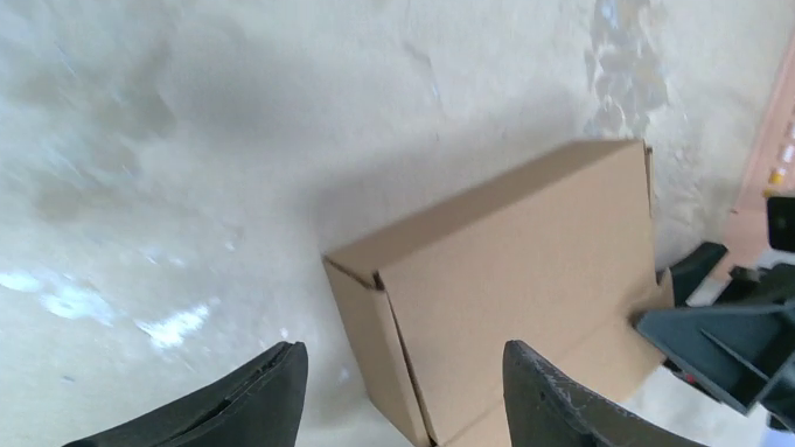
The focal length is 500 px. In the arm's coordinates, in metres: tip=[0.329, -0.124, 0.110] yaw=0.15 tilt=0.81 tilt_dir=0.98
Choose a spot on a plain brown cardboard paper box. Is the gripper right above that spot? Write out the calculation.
Plain brown cardboard paper box: at (518, 263)
Where the gripper would land: (283, 273)
Gap right in the image: about 0.096 m
Gap up in the image: about 0.003 m
Image right, in the arm's axes = (cos(yaw), sin(yaw)) = (cos(0.15), sin(0.15)) = (0.989, 0.149)
Image up, in the arm's axes = (-sin(yaw), cos(yaw)) = (-0.149, 0.989)
Move = gap right * image right + gap up * image up = 0.096 * (0.989, 0.149) + 0.003 * (-0.149, 0.989) = (0.094, 0.017) m
Goal = tip + move = (0.329, -0.124) + (0.094, 0.017) = (0.423, -0.107) m
Length of the move = sqrt(0.094^2 + 0.017^2) = 0.096 m
Lined up (within 0.02 m)? 0.096 >= 0.02, so no
